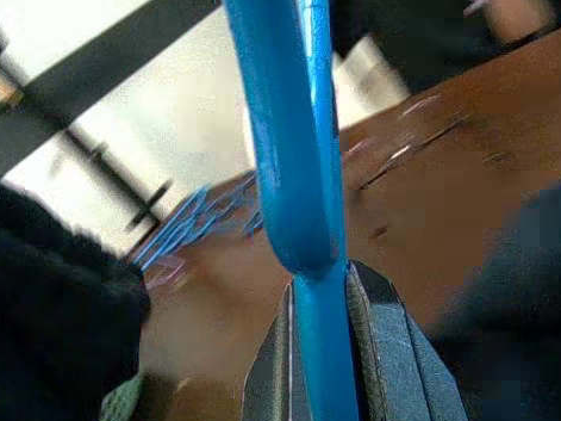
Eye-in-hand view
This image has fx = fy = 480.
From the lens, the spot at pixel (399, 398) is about 6.7 centimetres away.
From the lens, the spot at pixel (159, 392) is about 44.9 centimetres away.
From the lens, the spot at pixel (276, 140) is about 5.4 centimetres away.
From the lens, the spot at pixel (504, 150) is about 36.9 centimetres away.
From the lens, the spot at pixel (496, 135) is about 39.5 centimetres away.
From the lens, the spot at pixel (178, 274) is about 68.5 centimetres away.
